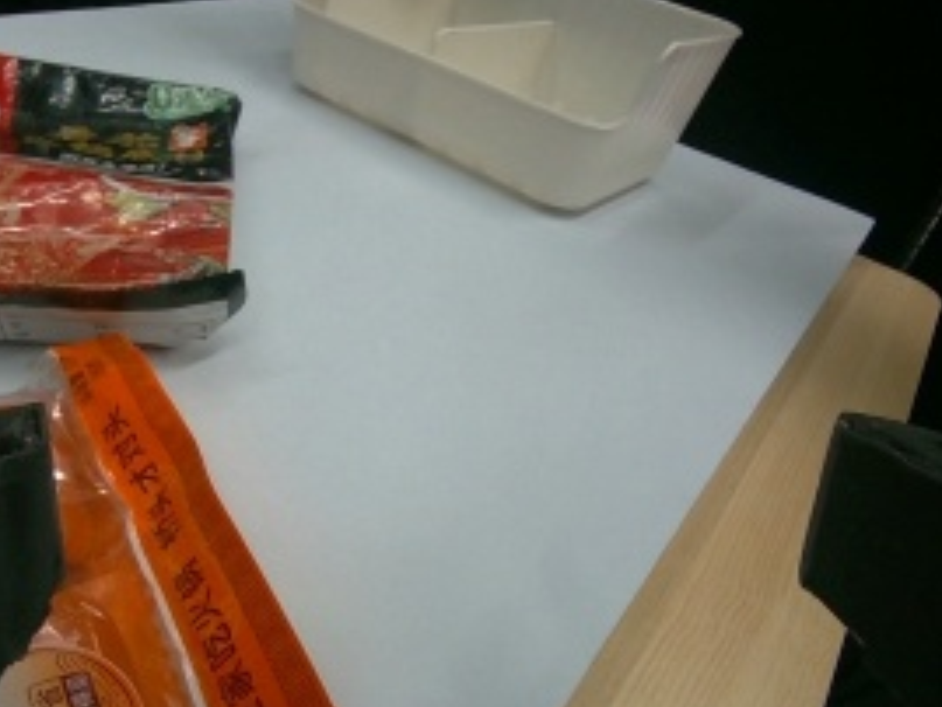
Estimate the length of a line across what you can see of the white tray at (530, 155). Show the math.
Real size ≈ 20.8 cm
Edge pixels: (330, 101), (698, 101)
Apparent size = 698 - 330 = 368 px
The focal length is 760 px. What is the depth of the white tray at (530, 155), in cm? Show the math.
Distance = focal length · real size / apparent size = 760 · 20.8 / 368 = 43.0 cm
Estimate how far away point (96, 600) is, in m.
0.167
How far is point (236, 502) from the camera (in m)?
0.213
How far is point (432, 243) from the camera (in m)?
0.354
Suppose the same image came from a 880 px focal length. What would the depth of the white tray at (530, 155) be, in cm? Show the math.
Distance = focal length · real size / apparent size = 880 · 20.8 / 368 = 49.7 cm
